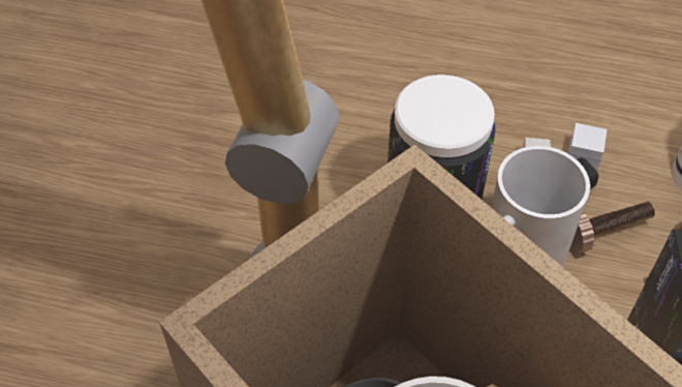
In the real scene, the mug near (543, 192) and the block near (588, 144) are separated by 8.9 cm, point to point.
The depth at the block near (588, 144) is 83.9 cm.
The range from the camera to the mug near (543, 192) is 78.6 cm.
The bolt near (608, 224) appears at a camera distance of 79.0 cm.
When pixel (311, 383) and pixel (660, 97) are compared by distance to the camera, the closer is pixel (311, 383).
From where the picture was taken, pixel (627, 301) is about 76.9 cm away.
